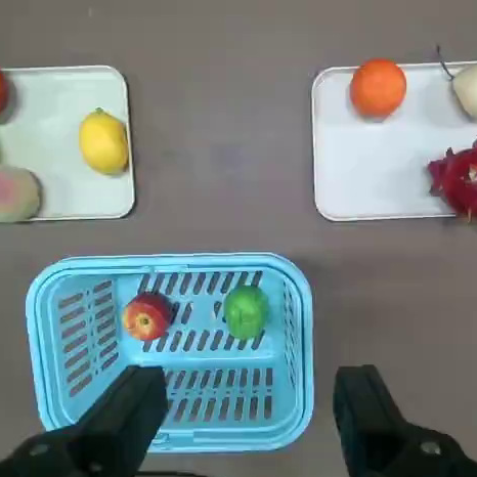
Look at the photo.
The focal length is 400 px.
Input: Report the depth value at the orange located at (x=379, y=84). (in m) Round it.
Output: 0.50 m.
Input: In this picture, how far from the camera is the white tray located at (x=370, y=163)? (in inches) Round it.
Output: 23 in.
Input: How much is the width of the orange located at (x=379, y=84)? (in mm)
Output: 71 mm.
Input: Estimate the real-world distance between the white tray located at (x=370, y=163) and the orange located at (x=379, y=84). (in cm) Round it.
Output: 12 cm.
